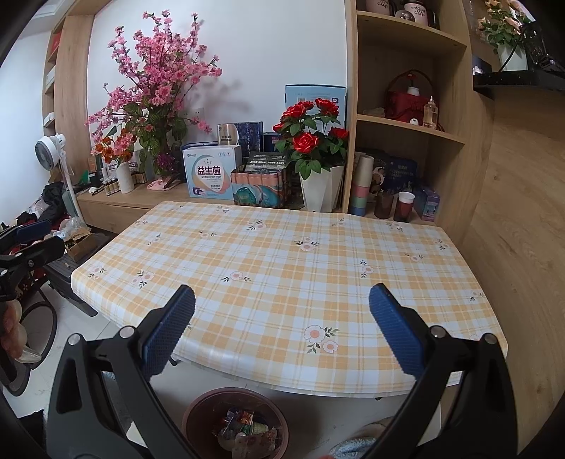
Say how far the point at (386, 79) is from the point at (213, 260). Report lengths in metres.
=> 1.002
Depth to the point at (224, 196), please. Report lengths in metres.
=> 0.945
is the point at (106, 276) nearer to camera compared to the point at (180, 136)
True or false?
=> True.
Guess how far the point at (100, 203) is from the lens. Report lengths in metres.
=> 1.075
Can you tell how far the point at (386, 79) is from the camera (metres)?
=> 0.725
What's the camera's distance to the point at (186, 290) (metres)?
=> 0.100
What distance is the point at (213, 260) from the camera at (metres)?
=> 0.545
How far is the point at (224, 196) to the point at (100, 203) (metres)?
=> 0.979
